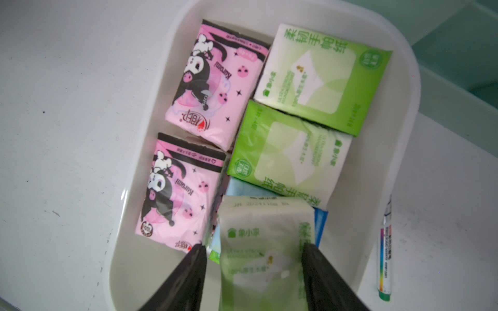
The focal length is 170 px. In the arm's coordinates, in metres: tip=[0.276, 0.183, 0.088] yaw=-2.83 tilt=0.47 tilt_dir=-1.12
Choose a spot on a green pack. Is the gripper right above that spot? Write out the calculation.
Green pack: at (264, 232)
Spot straight below the gripper: (249, 254)
Error right in the picture ≈ 0.007 m
Error up in the picture ≈ 0.017 m
Picture right, in the arm's axes = (cos(yaw), sin(yaw)) = (cos(-2.83), sin(-2.83)) = (-0.952, -0.307)
Picture up, in the arm's axes = (-sin(yaw), cos(yaw)) = (0.307, -0.952)
Move = error right × picture right + error up × picture up = 0.007 × (-0.952, -0.307) + 0.017 × (0.307, -0.952) = (-0.001, -0.018) m
Goal = tip + move = (0.276, 0.183) + (-0.001, -0.018) = (0.275, 0.165) m
Distance to move = √((-0.001)² + (-0.018)²) = 0.018 m
Lined up (within 0.02 m)? 0.018 < 0.02, so yes
